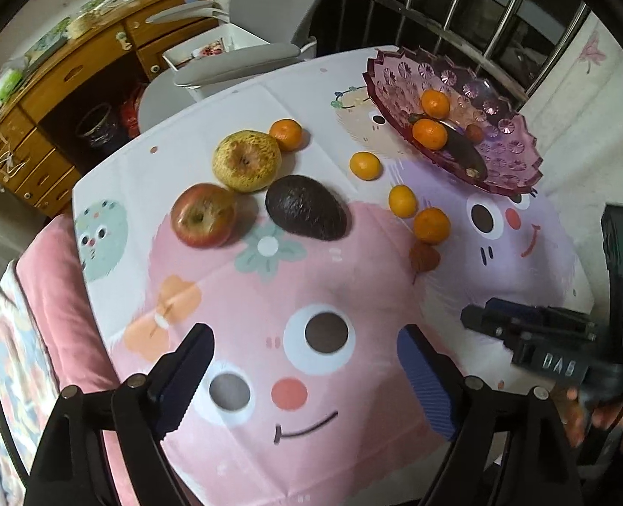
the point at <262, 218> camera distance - 27 centimetres
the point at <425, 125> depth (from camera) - 27 centimetres
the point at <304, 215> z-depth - 23 centimetres
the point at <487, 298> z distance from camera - 26 centimetres
